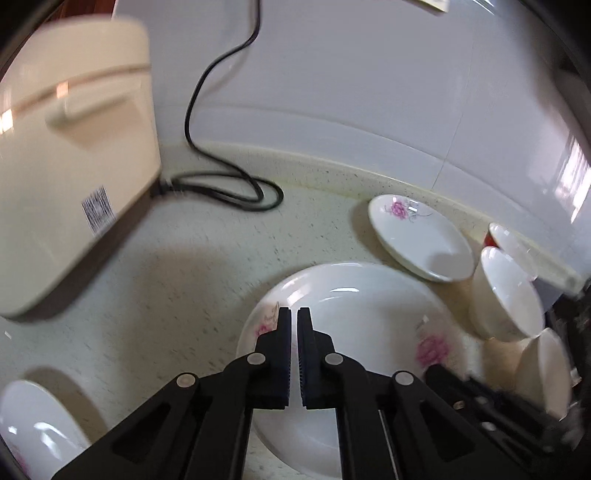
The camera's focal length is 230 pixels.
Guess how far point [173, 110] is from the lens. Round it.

27 centimeters

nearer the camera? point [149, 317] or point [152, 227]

point [149, 317]

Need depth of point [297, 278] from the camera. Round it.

14 centimeters

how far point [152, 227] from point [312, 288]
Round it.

16 centimeters

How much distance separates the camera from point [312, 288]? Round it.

15 centimeters

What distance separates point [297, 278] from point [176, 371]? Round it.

10 centimeters

